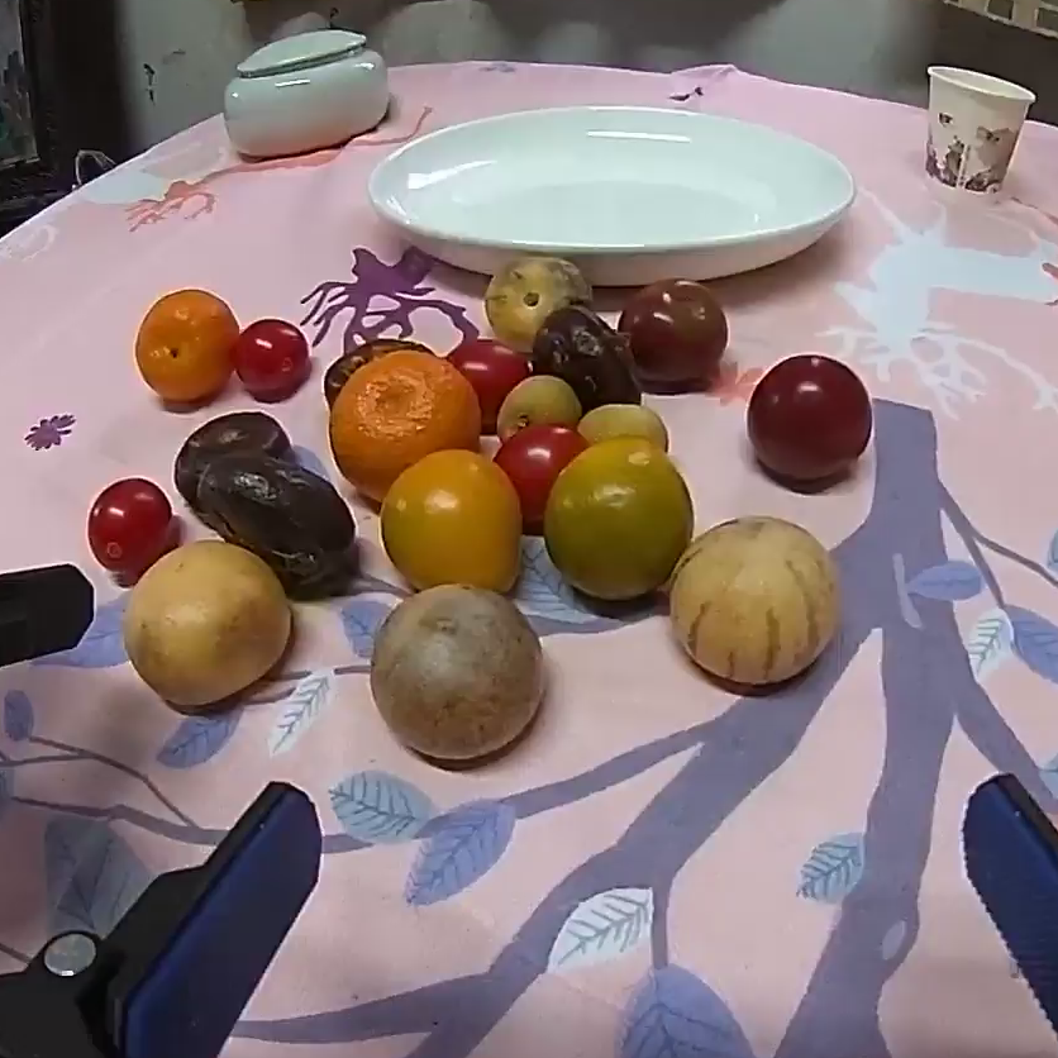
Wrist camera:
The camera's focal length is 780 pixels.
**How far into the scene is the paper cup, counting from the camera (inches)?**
15.5 inches

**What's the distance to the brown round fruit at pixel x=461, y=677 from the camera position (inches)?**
6.3 inches

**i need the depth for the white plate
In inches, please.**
16.2 inches

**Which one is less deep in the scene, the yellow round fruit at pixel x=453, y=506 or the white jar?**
The yellow round fruit

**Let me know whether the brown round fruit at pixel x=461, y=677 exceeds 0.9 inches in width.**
Yes

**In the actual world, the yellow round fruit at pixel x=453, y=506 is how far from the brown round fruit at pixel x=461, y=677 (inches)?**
2.0 inches

